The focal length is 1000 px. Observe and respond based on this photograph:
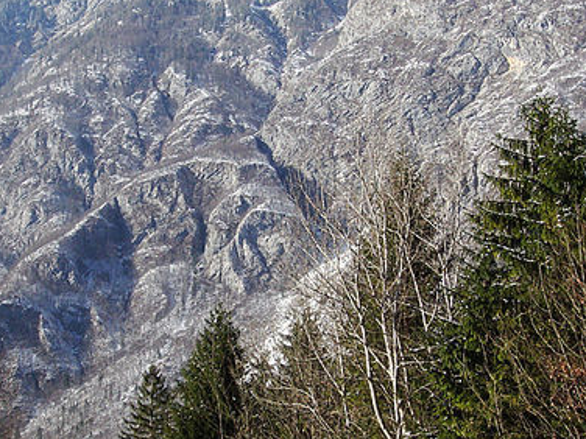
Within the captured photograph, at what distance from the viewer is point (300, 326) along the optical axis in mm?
25426

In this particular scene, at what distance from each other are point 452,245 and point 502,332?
3.58 metres

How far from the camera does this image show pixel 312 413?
21.0 meters

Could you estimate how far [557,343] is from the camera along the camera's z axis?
1698cm

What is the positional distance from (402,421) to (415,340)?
2.09 metres

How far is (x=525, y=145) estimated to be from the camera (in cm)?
1902

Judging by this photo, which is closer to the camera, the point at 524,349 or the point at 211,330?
the point at 524,349

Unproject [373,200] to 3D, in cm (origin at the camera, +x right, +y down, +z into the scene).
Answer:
(163, -39, 2058)

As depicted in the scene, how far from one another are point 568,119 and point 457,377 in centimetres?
539

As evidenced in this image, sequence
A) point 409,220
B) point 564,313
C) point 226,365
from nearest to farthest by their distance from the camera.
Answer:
point 564,313
point 409,220
point 226,365

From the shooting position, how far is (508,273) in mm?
18292

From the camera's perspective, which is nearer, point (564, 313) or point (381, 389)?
point (564, 313)

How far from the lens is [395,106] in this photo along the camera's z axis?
20.5m

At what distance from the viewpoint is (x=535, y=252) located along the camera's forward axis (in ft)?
58.7

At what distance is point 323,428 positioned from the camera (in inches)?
803

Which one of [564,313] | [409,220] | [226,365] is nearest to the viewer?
[564,313]

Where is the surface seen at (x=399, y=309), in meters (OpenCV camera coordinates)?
(2.22, 1.88, 20.98)

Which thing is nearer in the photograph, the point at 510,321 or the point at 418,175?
the point at 510,321

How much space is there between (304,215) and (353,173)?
1.40 meters

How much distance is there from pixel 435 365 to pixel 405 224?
3142 millimetres

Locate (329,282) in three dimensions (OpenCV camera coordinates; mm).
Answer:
(759, 1322, 20900)

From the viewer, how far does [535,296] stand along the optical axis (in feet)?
56.7

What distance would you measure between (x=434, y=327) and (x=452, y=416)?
335 cm
